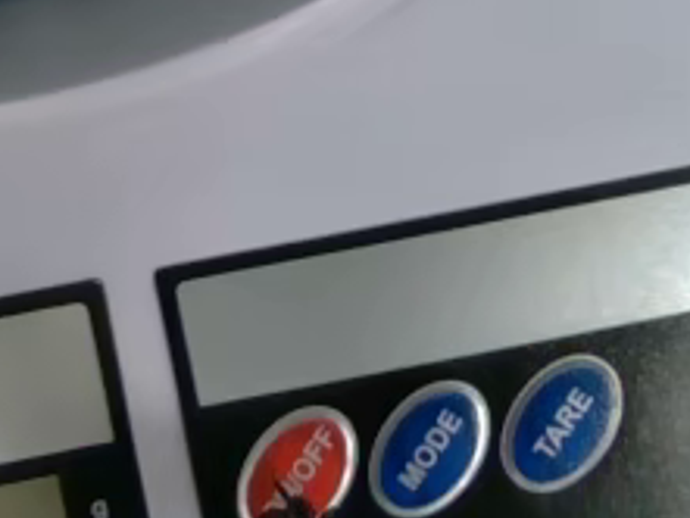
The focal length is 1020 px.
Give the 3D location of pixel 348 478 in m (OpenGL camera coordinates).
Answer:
(0.000, -0.023, -0.110)

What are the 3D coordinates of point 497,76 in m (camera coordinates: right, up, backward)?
(0.017, 0.020, -0.109)

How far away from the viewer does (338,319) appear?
0.109 m

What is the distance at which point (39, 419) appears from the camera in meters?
0.108

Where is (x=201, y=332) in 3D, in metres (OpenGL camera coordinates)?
(-0.015, -0.008, -0.108)

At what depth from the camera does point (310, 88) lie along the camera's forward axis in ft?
0.355

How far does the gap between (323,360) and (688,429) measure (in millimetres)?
40

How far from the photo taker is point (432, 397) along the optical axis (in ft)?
0.360

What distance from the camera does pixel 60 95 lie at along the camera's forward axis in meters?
0.107

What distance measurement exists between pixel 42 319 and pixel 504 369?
5.0cm

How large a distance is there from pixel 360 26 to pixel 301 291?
2.9 cm

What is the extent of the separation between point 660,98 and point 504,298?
0.028 metres

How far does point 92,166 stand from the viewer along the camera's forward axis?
0.107 metres

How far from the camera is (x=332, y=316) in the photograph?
0.109 meters

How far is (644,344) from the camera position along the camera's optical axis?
11.0 centimetres

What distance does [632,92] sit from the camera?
0.110 m

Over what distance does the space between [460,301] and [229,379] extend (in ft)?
0.085
